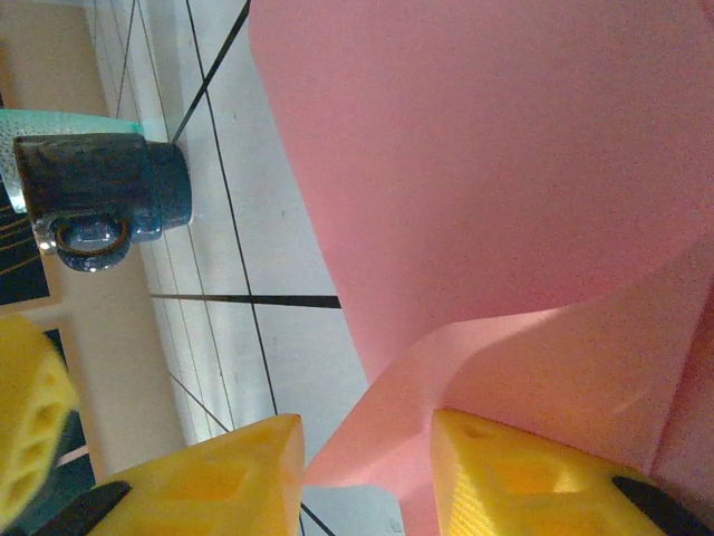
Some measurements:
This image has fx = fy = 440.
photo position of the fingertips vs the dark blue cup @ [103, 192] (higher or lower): lower
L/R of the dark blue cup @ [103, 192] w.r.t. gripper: left
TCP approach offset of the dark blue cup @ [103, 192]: 15.8 centimeters
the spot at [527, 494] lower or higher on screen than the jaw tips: lower
